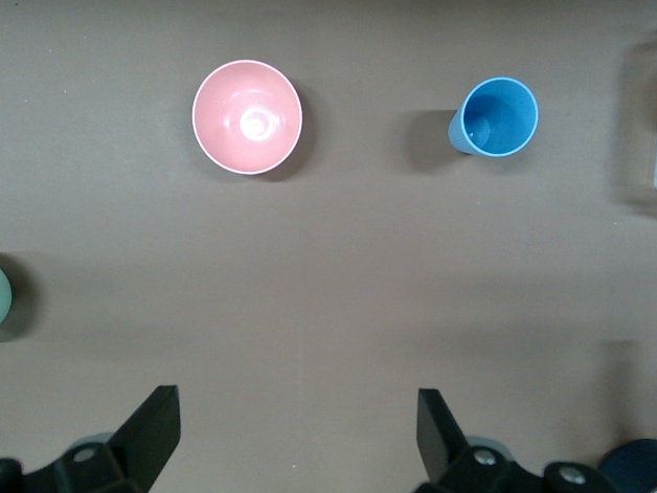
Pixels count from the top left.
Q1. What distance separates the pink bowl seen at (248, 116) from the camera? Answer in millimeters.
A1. It's about 538mm away.

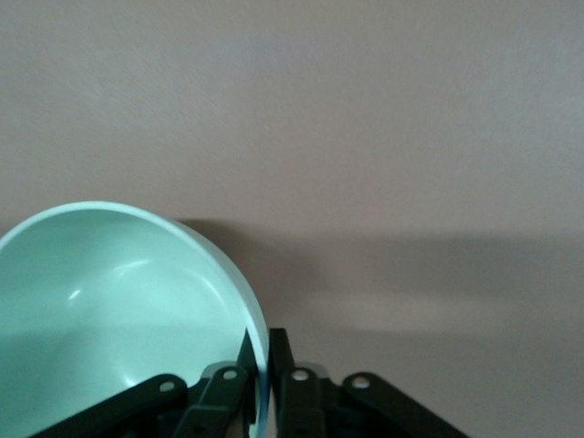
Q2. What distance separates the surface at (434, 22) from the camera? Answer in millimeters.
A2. It's about 168mm away.

